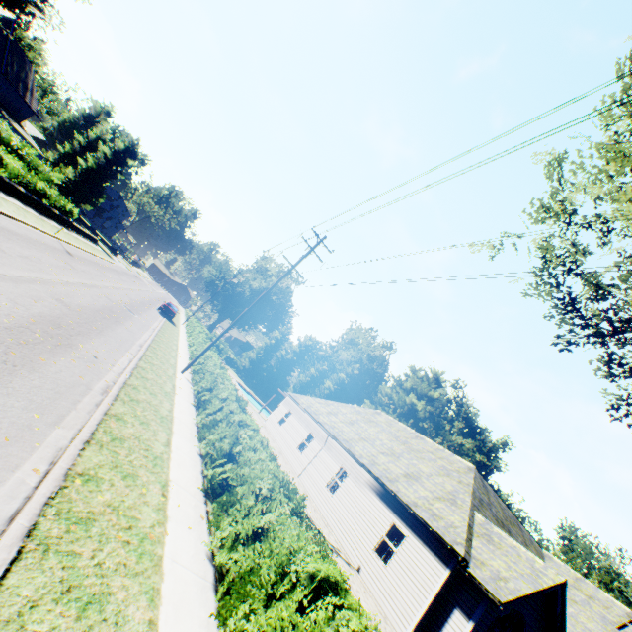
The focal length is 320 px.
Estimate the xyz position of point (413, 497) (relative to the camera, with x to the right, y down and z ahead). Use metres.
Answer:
(4.53, 8.44, 14.71)

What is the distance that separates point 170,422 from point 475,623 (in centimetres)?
1197

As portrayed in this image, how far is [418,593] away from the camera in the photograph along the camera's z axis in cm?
1155

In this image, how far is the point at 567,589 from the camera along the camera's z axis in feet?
61.3

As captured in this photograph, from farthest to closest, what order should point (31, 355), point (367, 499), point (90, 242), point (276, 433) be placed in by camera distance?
point (90, 242), point (276, 433), point (367, 499), point (31, 355)

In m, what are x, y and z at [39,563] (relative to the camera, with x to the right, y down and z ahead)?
(-2.99, 2.67, 3.41)

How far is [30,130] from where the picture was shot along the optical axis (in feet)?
226

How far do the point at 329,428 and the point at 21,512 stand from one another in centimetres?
1965

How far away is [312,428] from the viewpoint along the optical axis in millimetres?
23594

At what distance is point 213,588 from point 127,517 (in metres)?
1.88

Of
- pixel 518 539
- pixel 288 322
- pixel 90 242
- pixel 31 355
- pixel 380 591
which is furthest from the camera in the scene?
pixel 288 322

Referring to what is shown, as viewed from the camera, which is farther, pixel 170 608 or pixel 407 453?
pixel 407 453

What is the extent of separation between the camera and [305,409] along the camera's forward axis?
25719 millimetres

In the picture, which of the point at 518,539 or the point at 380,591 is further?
the point at 518,539

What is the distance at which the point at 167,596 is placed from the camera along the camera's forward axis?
4402mm

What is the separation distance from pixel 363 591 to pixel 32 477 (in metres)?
12.6

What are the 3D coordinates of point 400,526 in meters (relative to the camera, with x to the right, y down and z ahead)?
(3.68, 9.20, 13.79)

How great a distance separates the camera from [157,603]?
4.18 m

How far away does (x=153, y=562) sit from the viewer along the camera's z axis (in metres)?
4.71

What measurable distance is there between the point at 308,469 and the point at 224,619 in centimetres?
1673

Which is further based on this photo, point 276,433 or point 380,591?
point 276,433

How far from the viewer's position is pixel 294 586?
476cm

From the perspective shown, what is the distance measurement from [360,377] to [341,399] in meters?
6.55
